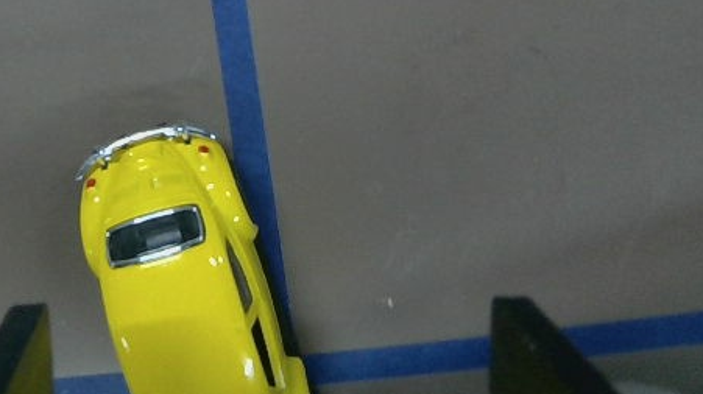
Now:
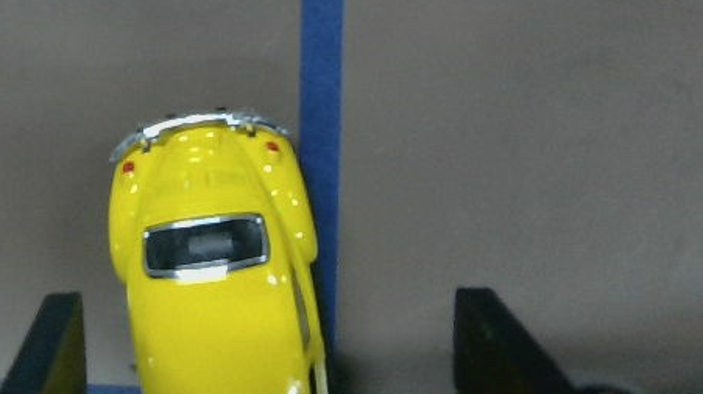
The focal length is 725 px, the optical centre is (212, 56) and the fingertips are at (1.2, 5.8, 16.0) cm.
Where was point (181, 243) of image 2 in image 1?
[137, 237]
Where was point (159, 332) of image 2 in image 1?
[127, 316]
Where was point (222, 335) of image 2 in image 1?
[176, 308]
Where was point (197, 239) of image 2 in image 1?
[150, 232]
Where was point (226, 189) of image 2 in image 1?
[169, 188]
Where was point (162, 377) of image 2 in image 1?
[135, 352]
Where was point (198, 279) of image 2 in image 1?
[151, 264]
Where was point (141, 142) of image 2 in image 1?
[98, 161]
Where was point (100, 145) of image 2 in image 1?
[70, 170]
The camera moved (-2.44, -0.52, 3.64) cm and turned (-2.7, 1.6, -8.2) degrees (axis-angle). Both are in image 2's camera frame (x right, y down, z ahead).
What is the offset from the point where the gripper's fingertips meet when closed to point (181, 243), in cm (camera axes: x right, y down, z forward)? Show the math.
In image 1: (137, 237)
Lens distortion: small
Without the rotation = (137, 237) rotated by (2.7, -1.6, 8.2) degrees = (95, 188)
Shift in x = 95 - 181 = -86 px
Pixels from centre = 95 - 212 = -117 px
Depth = (focal length × move right - pixels from centre × move ahead) / shift = (725 × (-2.44) - (-117) × 3.64) / (-86) = (-1769 - (-425.88)) / (-86) = -1343.12 / (-86) = 15.6 cm
Right of the camera = (x - centre x) × depth / focal length = (181 - 212) × 15.6 / 725 = -0.7 cm
Down from the camera = (y - centre y) × depth / focal length = (243 - 56) × 15.6 / 725 = 4.0 cm
Offset = (right, down, depth) - fingertips = (-0.7, 4.0, 15.6) - (1.2, 5.8, 16.0) = (-1.9, -1.8, -0.4) cm
Is that point where the fingertips would close? no
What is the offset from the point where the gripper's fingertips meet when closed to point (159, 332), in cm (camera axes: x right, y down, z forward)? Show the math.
In image 1: (127, 316)
Lens distortion: small
Without the rotation = (127, 316) rotated by (2.7, -1.6, 8.2) degrees = (74, 263)
Shift in x = 74 - 159 = -85 px
Pixels from centre = 74 - 212 = -138 px
Depth = (focal length × move right - pixels from centre × move ahead) / shift = (725 × (-2.44) - (-138) × 3.64) / (-85) = (-1769 - (-502.32)) / (-85) = -1266.68 / (-85) = 14.9 cm
Right of the camera = (x - centre x) × depth / focal length = (159 - 212) × 14.9 / 725 = -1.1 cm
Down from the camera = (y - centre y) × depth / focal length = (332 - 56) × 14.9 / 725 = 5.7 cm
Offset = (right, down, depth) - fingertips = (-1.1, 5.7, 14.9) - (1.2, 5.8, 16.0) = (-2.3, -0.1, -1.1) cm
Is that point where the fingertips would close? maybe
